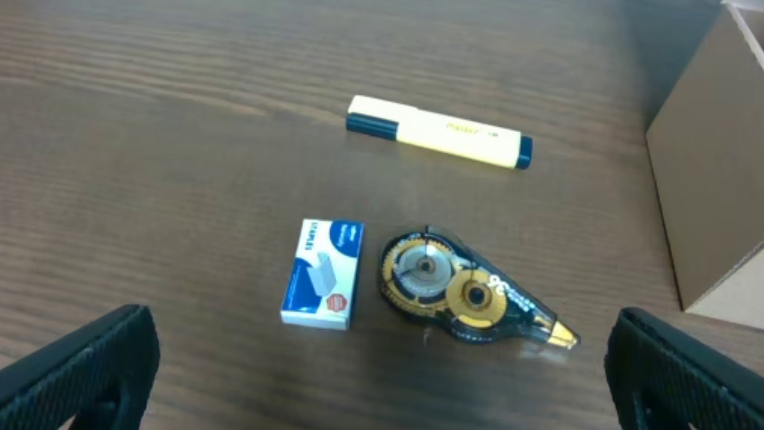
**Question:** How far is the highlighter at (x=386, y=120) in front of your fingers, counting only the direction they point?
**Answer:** 21.7 cm

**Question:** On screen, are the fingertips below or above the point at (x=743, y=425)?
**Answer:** above

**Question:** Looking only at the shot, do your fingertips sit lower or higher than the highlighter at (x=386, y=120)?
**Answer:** lower

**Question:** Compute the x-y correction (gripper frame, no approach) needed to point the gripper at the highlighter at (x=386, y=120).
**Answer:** right 0.5 cm, down 4.1 cm

